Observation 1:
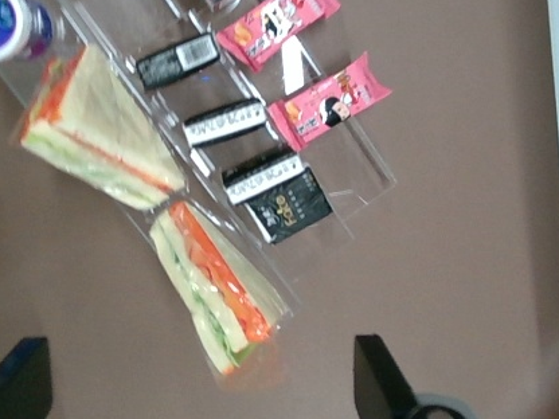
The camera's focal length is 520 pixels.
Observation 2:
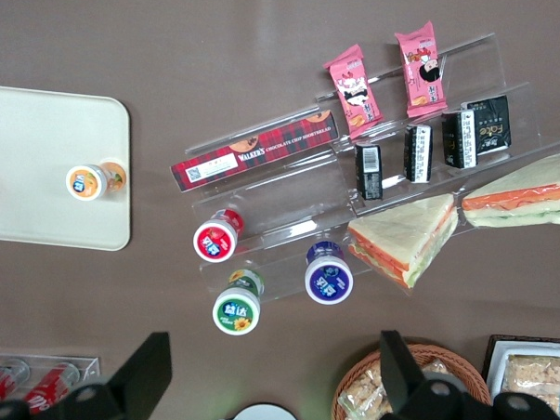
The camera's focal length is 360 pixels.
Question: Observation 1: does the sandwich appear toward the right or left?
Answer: left

